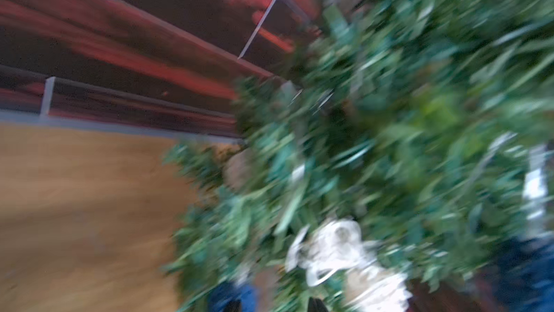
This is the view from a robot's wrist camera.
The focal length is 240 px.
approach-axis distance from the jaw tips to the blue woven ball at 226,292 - 1.9 cm
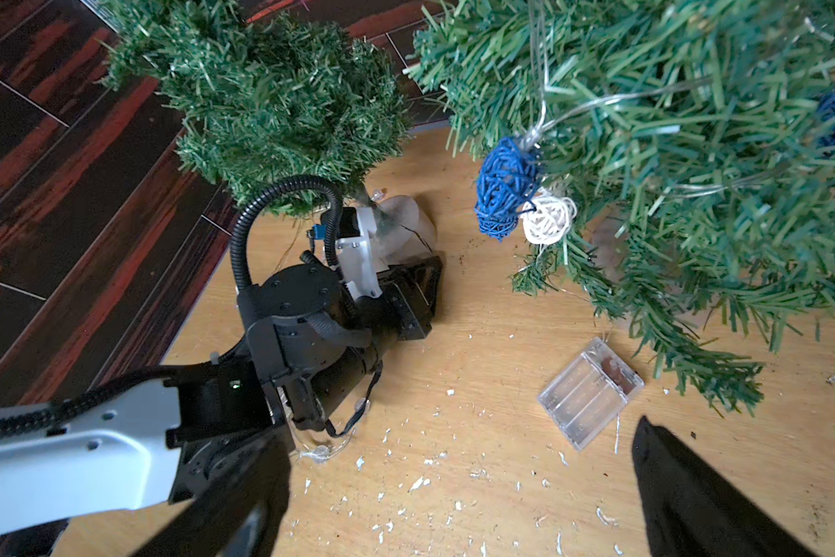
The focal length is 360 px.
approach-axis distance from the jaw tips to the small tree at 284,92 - 25.9 cm
